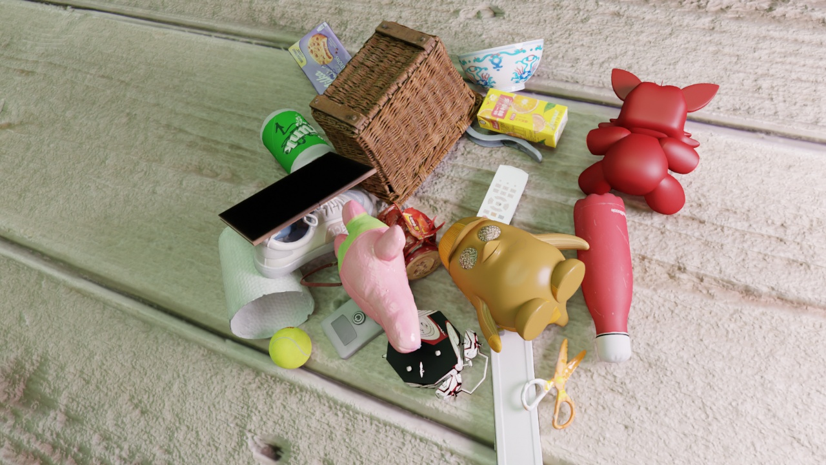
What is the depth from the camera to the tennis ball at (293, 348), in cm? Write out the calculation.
Opposite edges: (268, 348), (312, 348)
Physical size across the view ≈ 6.8 cm
Size in the image = 312 - 268 = 44 px
Focal length ≈ 590 px
Depth = focal length × physical size / size in the image = 590 × 6.8 / 44 = 91.2 cm
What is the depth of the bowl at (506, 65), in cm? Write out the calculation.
Opposite edges: (458, 59), (543, 43)
Physical size across the view ≈ 14.7 cm
Size in the image = √((543 - 458)² + (59 - 43)²) = 86 px
Depth = focal length × physical size / size in the image = 590 × 14.7 / 86 = 100.8 cm
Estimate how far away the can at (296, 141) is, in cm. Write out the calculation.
Opposite edges: (268, 115), (311, 162)
Physical size across the view ≈ 11.3 cm
Size in the image = √((311 - 268)² + (162 - 115)²) = 64 px
Depth = focal length × physical size / size in the image = 590 × 11.3 / 64 = 104.2 cm
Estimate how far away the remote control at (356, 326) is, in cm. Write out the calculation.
Opposite edges: (338, 355), (379, 324)
Physical size across the view ≈ 8.1 cm
Size in the image = √((379 - 338)² + (355 - 324)²) = 51 px
Depth = focal length × physical size / size in the image = 590 × 8.1 / 51 = 93.7 cm
